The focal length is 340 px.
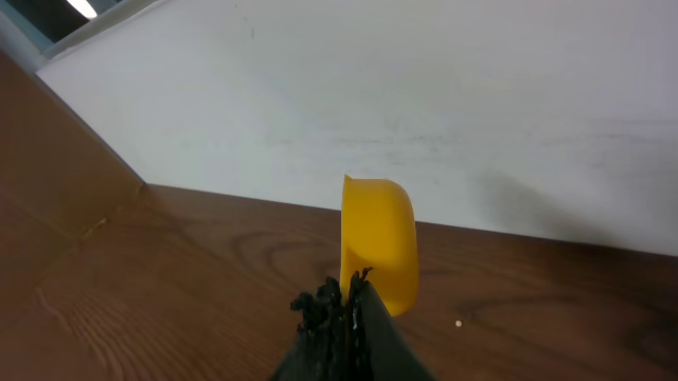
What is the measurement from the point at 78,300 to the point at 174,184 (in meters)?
0.31

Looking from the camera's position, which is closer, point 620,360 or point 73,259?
point 620,360

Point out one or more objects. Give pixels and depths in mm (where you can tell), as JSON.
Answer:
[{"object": "bright yellow scoop", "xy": [378, 243]}, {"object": "white wall", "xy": [425, 95], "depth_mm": 329}, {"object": "single loose bean", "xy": [458, 324], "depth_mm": 354}]

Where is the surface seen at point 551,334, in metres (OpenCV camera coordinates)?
(0.199, 0.135, 0.315)

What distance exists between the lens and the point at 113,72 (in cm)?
58.6

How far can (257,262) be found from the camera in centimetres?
54.2

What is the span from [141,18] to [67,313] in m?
0.57

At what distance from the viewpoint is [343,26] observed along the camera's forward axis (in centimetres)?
31.5

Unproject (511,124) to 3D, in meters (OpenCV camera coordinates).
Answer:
(0.158, -0.058, 0.309)

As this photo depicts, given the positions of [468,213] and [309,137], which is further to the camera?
[309,137]

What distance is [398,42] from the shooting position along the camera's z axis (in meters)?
0.30

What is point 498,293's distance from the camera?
361 mm

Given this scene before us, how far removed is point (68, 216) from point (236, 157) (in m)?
0.56

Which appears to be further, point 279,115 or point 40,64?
point 40,64

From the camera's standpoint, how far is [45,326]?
0.65 m

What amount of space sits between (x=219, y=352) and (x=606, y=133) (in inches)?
19.05

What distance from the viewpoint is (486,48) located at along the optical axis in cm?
27.2

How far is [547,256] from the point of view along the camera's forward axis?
369 millimetres
